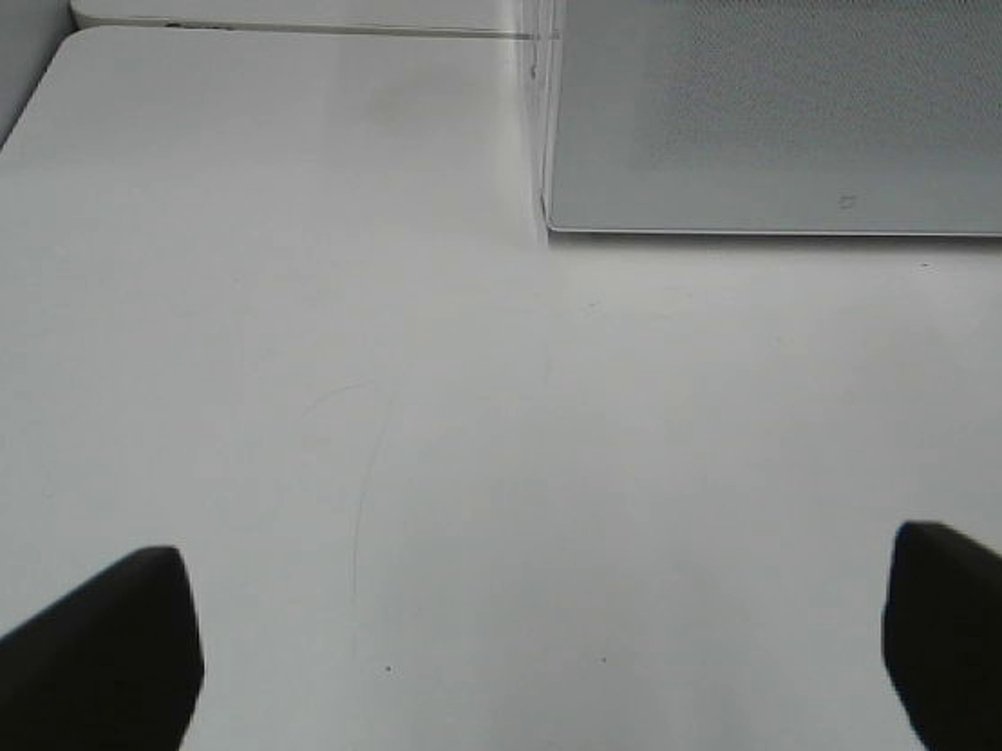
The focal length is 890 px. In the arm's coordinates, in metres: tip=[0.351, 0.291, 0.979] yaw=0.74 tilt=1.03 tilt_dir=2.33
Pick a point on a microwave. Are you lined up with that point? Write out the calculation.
Microwave: pixel (690, 116)
Where the gripper would land if lowered vertically: below the picture
Gap right in the picture ≈ 0.078 m
Gap up in the picture ≈ 0.365 m
Picture right, in the arm's axes = (cos(yaw), sin(yaw)) = (cos(0.74), sin(0.74)) = (0.738, 0.674)
Picture up, in the arm's axes = (-sin(yaw), cos(yaw)) = (-0.674, 0.738)
Move = gap right · picture right + gap up · picture up = 0.078 · (0.738, 0.674) + 0.365 · (-0.674, 0.738) = (-0.188, 0.322) m
Target = tip + move = (0.351, 0.291) + (-0.188, 0.322) = (0.163, 0.613) m
Length of the move = √((-0.188)² + 0.322²) = 0.373 m
Lined up (within 0.02 m)? 0.373 ≥ 0.02, so no
